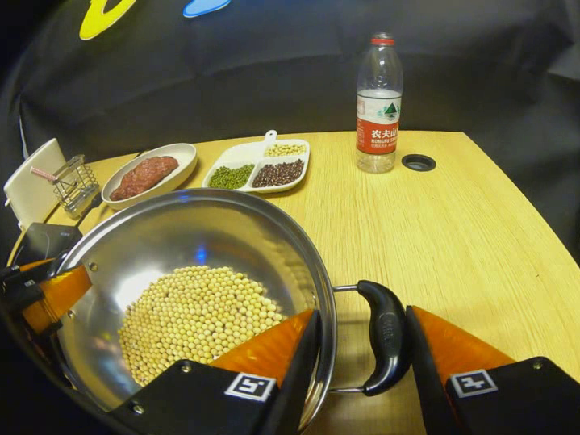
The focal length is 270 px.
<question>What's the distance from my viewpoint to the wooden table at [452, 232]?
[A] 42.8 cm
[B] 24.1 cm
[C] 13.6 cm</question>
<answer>B</answer>
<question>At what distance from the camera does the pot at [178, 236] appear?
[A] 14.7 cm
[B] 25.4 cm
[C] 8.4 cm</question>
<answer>B</answer>
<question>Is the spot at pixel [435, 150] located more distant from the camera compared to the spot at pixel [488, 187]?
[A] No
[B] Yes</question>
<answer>B</answer>
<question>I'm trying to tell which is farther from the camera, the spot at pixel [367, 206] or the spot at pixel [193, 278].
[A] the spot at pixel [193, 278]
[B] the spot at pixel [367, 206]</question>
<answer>B</answer>
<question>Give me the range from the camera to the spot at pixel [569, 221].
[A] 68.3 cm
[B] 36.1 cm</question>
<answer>B</answer>
